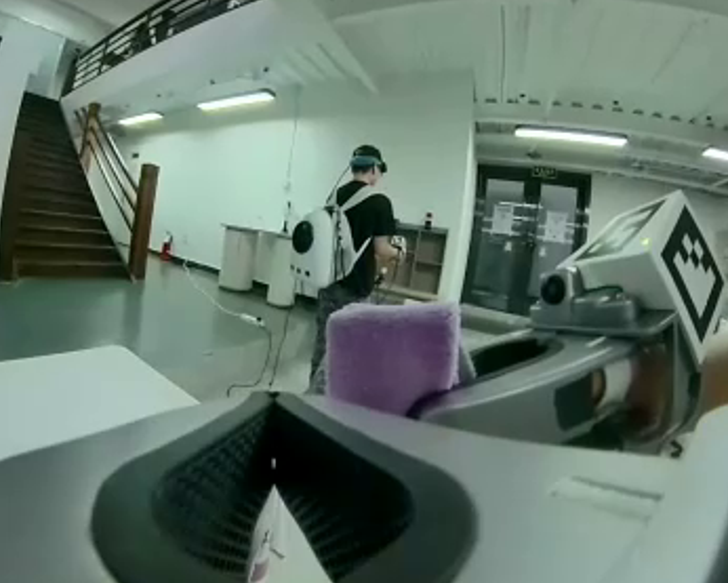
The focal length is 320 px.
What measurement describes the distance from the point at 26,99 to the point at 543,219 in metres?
8.81

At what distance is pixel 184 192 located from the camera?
381.9 cm

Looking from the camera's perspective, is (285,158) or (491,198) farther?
(491,198)

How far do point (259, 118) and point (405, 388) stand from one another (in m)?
4.06

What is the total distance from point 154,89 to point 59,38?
4508mm

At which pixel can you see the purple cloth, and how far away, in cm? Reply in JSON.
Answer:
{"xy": [392, 356], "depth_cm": 13.5}

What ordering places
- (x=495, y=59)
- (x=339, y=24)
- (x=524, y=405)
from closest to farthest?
(x=524, y=405) → (x=339, y=24) → (x=495, y=59)

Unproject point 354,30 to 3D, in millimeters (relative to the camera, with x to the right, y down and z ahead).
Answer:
(51, -2101, 2114)

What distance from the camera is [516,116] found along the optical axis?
10.550 ft

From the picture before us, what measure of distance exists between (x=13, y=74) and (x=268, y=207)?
2.94 meters

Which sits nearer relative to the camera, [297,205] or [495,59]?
[495,59]

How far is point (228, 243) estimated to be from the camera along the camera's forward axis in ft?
10.59

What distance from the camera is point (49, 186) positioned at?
235.2 cm

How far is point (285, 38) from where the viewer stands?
201.9 centimetres

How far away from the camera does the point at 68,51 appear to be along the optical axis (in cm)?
359.3

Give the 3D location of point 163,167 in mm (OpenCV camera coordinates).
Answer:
(-2984, -1858, 3899)

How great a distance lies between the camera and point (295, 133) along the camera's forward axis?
3.24m

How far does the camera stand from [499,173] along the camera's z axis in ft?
16.17
